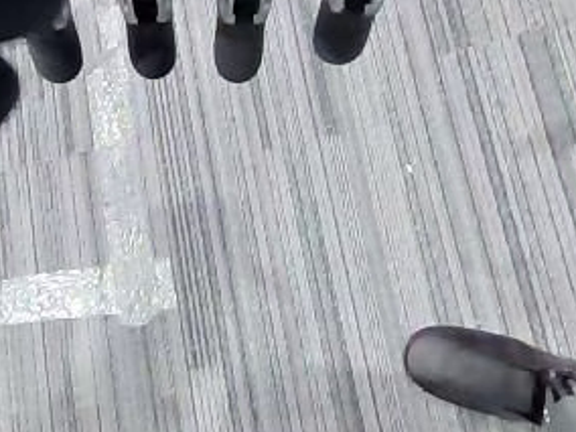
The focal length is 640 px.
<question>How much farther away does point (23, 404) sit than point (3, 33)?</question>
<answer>0.668 m</answer>
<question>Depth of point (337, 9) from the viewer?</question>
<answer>0.164 m</answer>
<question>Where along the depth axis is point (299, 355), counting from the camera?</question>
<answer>0.657 m</answer>
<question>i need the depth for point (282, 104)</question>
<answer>0.656 m</answer>
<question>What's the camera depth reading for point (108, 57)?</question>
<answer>0.689 m</answer>
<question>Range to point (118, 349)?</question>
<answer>0.695 m</answer>
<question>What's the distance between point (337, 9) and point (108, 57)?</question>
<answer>0.579 m</answer>
